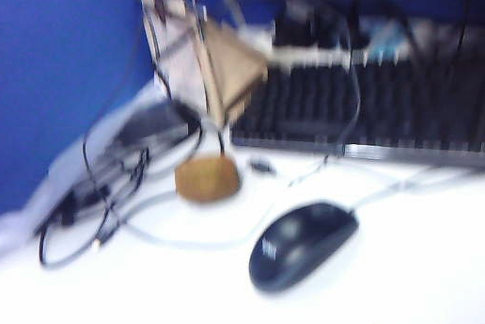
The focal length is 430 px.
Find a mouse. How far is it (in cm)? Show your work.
Position in the image: (305, 235)
Opposite edges: (252, 281), (339, 206)
Size in pixels = sqrt((339 - 252)^2 + (281 - 206)^2) = 115 px
Physical size ≈ 10.0 cm
Depth = focal length * physical size / size in pixels = 430 * 10.0 / 115 = 37.4 cm
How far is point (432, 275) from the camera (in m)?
0.333
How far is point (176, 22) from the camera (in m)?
0.541
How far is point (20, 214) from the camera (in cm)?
53.7
